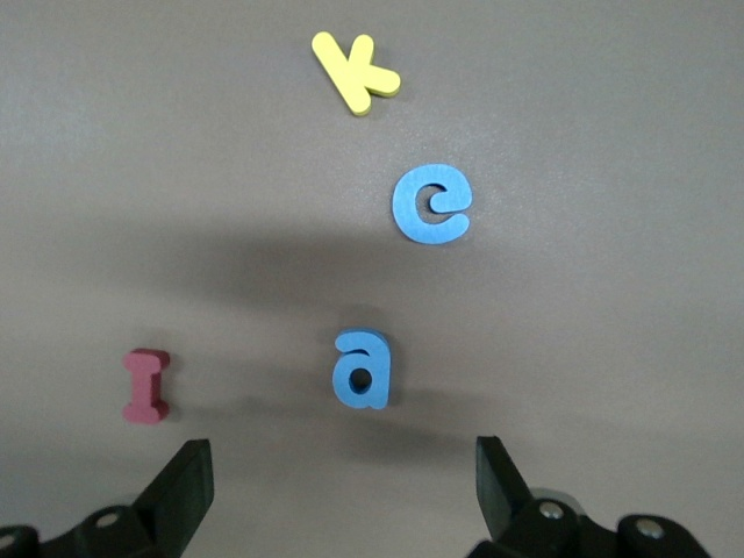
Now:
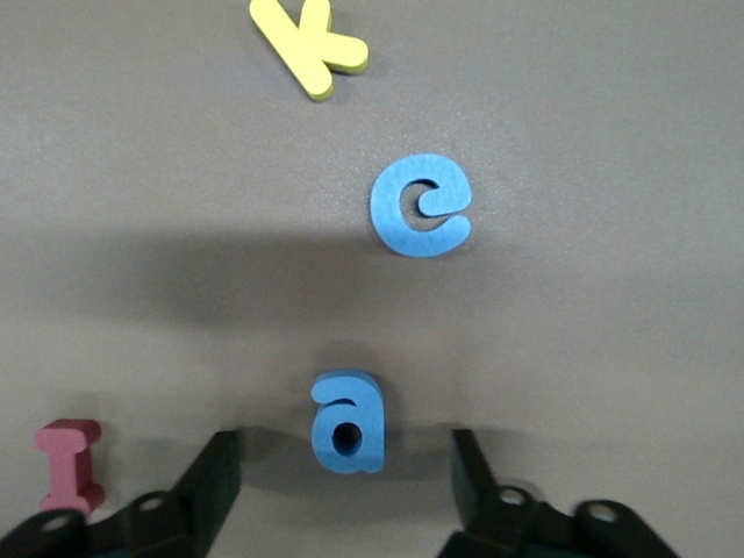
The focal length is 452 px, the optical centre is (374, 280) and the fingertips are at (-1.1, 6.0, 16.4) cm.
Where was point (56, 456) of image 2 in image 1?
[137, 374]
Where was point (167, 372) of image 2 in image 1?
[224, 319]
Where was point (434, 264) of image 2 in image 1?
[439, 250]
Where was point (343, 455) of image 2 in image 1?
[356, 393]
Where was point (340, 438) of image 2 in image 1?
[355, 379]
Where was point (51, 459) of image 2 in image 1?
[134, 376]
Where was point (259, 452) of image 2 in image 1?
[292, 384]
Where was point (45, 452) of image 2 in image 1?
[130, 371]
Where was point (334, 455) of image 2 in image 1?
[349, 392]
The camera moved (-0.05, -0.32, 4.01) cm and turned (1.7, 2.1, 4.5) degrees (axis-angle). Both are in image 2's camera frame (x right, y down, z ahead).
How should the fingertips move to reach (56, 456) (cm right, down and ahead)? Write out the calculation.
Same point in image 1: (137, 374)
Lens distortion: small
Without the rotation = (137, 374) rotated by (-1.7, -2.1, -4.5) degrees = (123, 410)
Shift in x = 123 - 56 = 67 px
Pixels from centre = 123 - 374 = -251 px
Depth = (focal length · move right - pixels from centre · move ahead) / shift = (452 · (-0.05) - (-251) · 4.01) / 67 = (-22.6 - (-1006.51)) / 67 = 983.91 / 67 = 14.7 cm
Right of the camera ≈ -10.5 cm
Down from the camera ≈ 5.8 cm
Offset = (right, down, depth) - fingertips = (-10.5, 5.8, 14.7) - (-1.1, 6.0, 16.4) = (-9.4, -0.2, -1.7) cm
Between the fingers? no
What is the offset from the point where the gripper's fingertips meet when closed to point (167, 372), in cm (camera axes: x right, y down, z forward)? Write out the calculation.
Same point in image 1: (224, 319)
Lens distortion: small
Without the rotation = (224, 319) rotated by (-1.7, -2.1, -4.5) degrees = (209, 346)
Shift in x = 209 - 167 = 42 px
Pixels from centre = 209 - 374 = -165 px
Depth = (focal length · move right - pixels from centre · move ahead) / shift = (452 · (-0.05) - (-165) · 4.01) / 42 = (-22.6 - (-661.65)) / 42 = 639.05 / 42 = 15.2 cm
Right of the camera = (x - centre x) · depth / focal length = (167 - 374) · 15.2 / 452 = -7.0 cm
Down from the camera = (y - centre y) · depth / focal length = (372 - 280) · 15.2 / 452 = 3.1 cm
Offset = (right, down, depth) - fingertips = (-7.0, 3.1, 15.2) - (-1.1, 6.0, 16.4) = (-5.9, -2.9, -1.2) cm
Between the fingers? no
